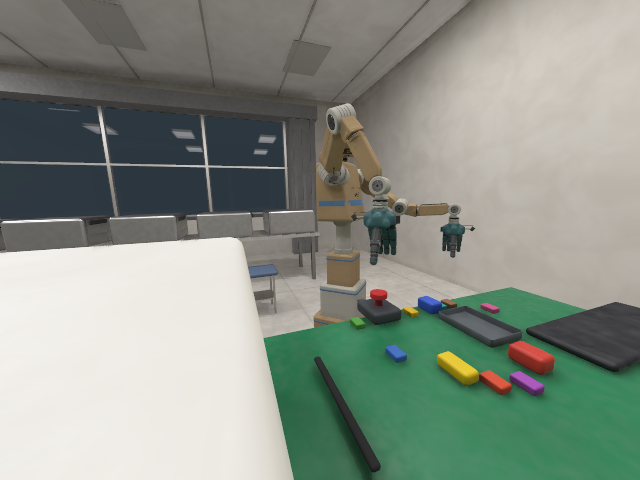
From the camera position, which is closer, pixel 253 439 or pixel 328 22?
pixel 253 439

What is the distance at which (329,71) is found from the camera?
4444 millimetres

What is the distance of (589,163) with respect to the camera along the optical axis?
2070mm

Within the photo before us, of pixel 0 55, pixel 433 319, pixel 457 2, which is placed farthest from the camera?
pixel 0 55

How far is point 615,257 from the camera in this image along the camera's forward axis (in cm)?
196.9

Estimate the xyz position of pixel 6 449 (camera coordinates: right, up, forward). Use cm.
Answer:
(-10.5, -7.0, 8.0)

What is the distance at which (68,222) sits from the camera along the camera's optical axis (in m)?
2.75

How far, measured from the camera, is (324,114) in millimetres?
5794

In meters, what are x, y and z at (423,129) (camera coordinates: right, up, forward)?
(1.638, 1.749, 3.800)

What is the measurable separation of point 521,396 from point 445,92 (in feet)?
12.87

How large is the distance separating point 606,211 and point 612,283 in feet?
1.97

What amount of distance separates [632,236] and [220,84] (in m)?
6.16

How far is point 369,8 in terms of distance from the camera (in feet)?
9.87

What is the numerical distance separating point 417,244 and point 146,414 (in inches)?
172.93

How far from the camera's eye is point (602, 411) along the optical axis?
0.54 meters

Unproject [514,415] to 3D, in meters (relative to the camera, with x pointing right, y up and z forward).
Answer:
(0.431, -0.389, 0.532)

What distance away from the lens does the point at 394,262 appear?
474.7 cm

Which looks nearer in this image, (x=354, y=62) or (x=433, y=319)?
(x=433, y=319)

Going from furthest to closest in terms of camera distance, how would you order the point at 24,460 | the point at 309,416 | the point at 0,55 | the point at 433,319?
the point at 0,55, the point at 433,319, the point at 309,416, the point at 24,460

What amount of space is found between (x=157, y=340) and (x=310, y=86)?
5.85 metres

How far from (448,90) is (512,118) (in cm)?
108.4

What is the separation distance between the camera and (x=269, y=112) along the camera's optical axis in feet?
16.58

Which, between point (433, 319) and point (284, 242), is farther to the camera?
point (284, 242)
